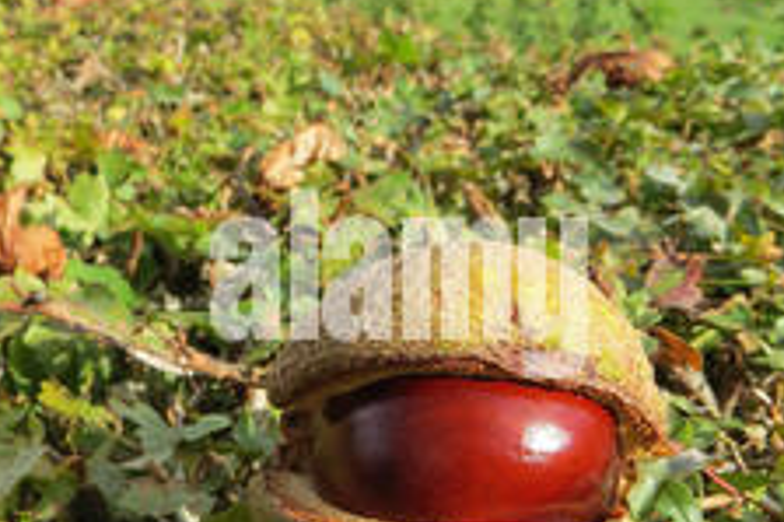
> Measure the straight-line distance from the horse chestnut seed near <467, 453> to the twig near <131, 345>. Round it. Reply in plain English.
Between the horse chestnut seed near <467, 453> and the twig near <131, 345>, the distance is 8cm.
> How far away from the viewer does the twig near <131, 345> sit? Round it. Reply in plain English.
The distance between the lens and the twig near <131, 345> is 23cm.
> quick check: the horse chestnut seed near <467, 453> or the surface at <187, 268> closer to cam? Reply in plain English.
From the camera's viewpoint, the closer of the horse chestnut seed near <467, 453> and the surface at <187, 268> is the horse chestnut seed near <467, 453>.
